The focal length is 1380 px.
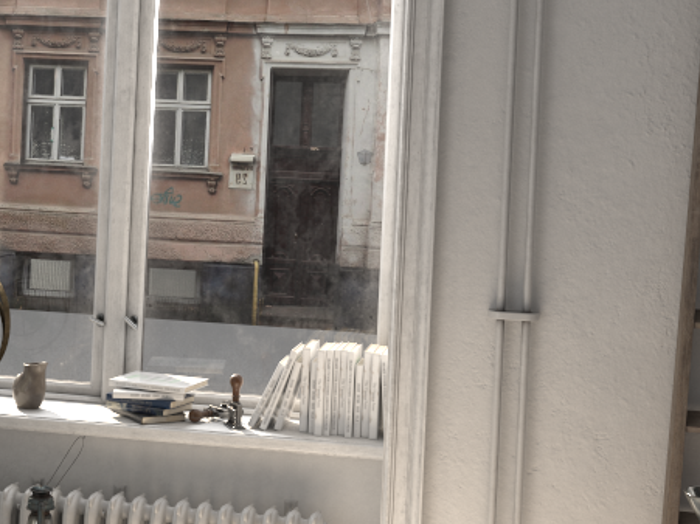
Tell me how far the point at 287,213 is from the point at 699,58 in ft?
4.36

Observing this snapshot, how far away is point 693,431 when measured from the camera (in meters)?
3.46

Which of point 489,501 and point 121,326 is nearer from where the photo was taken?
point 489,501

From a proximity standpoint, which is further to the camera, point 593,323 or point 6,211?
point 6,211

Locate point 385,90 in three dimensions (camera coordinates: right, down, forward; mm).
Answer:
(107, -515, 4112)

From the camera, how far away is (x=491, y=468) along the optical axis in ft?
11.8

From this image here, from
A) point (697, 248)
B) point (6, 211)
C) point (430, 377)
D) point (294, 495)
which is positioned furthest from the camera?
point (6, 211)

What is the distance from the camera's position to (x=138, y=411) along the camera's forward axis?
13.2 feet

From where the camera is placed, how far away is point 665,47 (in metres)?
3.50

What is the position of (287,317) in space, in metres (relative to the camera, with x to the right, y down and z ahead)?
(-0.19, 0.17, 4.20)

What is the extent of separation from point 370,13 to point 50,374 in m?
1.50

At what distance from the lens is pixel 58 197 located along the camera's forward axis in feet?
14.0

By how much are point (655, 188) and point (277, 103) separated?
1214mm

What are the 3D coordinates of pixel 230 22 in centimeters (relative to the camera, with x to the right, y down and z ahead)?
(-37, -73, 415)

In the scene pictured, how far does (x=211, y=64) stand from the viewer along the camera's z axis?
4.17 metres

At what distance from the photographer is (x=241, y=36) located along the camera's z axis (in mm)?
4157

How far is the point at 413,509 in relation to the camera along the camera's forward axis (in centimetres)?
365

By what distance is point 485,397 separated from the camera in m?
3.63

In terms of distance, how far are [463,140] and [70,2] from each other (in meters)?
1.42

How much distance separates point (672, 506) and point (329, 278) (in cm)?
123

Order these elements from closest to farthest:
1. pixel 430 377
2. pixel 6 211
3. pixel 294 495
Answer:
pixel 430 377 < pixel 294 495 < pixel 6 211

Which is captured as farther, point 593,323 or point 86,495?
point 86,495

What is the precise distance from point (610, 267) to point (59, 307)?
68.6 inches
